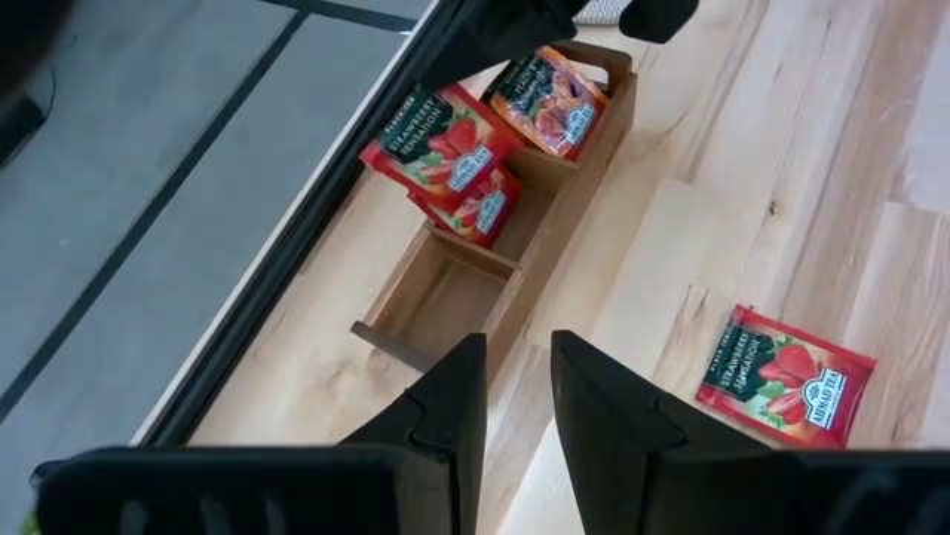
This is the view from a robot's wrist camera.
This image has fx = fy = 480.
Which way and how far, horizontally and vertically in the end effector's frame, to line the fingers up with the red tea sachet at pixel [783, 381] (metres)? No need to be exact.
right: 0.16 and down: 0.09

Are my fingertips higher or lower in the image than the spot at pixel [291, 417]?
higher

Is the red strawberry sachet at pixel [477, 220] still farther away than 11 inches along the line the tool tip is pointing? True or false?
false

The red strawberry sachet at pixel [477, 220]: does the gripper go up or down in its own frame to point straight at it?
down

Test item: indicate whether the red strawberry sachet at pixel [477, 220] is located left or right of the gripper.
left

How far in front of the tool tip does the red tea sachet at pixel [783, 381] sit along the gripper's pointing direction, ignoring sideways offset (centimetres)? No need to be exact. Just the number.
14

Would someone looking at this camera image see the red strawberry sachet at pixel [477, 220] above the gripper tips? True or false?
true

